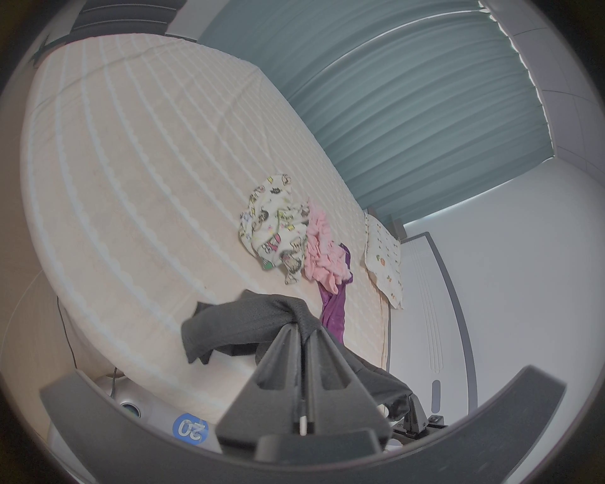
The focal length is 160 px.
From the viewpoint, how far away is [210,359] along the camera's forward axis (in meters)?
0.211

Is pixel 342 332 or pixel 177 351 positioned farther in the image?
pixel 342 332

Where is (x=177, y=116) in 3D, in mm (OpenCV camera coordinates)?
(-321, -326, 293)

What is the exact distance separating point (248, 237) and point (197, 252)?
0.356ft

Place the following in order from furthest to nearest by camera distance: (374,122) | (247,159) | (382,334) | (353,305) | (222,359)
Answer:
(374,122), (382,334), (353,305), (247,159), (222,359)

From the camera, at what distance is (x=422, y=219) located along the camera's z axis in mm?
1461

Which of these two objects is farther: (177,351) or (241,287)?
(241,287)

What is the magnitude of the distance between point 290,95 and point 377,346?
6.733 ft

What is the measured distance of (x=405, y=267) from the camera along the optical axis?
1.123m

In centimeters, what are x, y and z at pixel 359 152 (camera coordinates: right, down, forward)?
(53.9, -83.2, 137.4)

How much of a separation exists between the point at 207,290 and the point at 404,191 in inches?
70.39

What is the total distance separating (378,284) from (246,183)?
2.801 ft

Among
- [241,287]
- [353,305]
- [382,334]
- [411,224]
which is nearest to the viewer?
[241,287]

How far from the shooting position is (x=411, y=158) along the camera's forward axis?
4.017 ft

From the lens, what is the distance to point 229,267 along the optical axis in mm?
307

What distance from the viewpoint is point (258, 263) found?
1.195 ft

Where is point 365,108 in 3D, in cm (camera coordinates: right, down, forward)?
(55.3, -115.7, 111.7)

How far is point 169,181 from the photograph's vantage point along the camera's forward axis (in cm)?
25.5

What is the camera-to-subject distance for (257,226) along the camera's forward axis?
343 mm

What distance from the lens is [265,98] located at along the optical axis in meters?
0.733

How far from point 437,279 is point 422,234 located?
1.766ft

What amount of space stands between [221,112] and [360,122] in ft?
4.198

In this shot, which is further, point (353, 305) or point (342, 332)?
point (353, 305)
